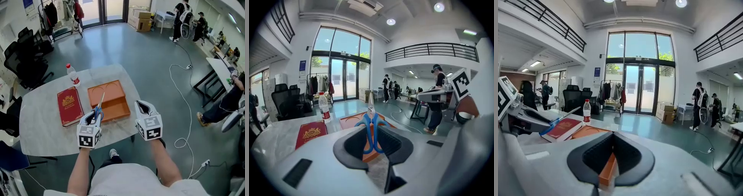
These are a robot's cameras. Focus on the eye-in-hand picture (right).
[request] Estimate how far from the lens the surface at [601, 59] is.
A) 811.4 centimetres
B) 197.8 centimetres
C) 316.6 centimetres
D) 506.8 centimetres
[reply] C
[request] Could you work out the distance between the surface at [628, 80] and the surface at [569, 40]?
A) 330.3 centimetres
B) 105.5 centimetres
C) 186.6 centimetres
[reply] A
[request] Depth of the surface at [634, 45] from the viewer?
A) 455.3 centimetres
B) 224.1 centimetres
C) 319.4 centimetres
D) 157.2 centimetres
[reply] C
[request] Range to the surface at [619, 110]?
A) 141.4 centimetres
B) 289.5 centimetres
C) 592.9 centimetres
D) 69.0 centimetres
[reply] B
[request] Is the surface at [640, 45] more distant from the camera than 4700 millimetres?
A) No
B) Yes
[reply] A
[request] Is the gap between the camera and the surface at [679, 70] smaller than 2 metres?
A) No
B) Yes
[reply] A
